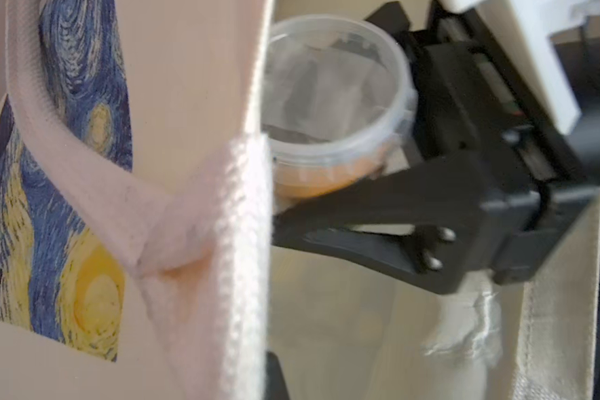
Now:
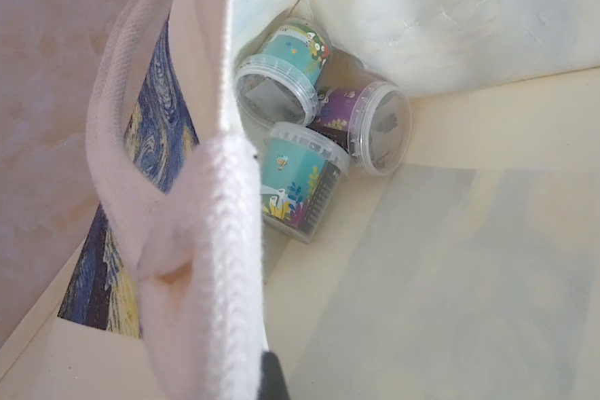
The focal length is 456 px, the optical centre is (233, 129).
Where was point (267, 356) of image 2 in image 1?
on the gripper
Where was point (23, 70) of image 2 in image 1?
out of view
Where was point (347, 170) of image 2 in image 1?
hidden
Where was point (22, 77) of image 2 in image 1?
out of view
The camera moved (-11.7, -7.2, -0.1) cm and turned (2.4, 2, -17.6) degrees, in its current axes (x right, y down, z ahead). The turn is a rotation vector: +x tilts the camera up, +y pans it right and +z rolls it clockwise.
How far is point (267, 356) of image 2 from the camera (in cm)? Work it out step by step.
Same point in image 1: it moves with the camera, so can't triangulate
Depth ≈ 9.0 cm
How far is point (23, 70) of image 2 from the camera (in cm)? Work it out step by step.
Same point in image 1: out of view, so can't triangulate
Depth ≈ 32.4 cm
